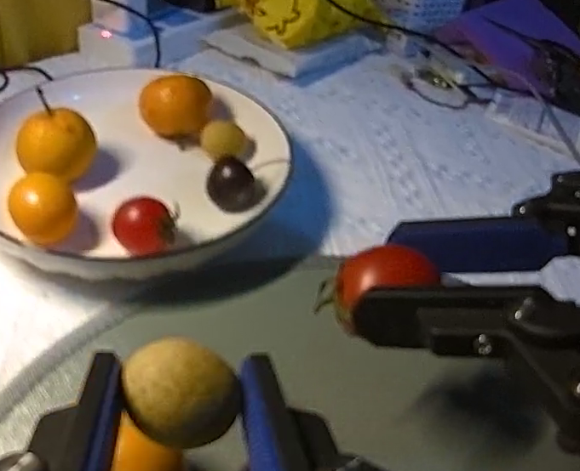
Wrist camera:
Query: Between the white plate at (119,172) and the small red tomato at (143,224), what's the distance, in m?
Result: 0.071
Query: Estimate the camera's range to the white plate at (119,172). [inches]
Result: 10.7
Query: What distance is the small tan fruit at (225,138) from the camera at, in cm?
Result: 28.1
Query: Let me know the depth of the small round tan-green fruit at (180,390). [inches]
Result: 4.0
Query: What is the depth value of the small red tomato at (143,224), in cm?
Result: 21.5
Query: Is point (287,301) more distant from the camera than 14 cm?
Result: Yep
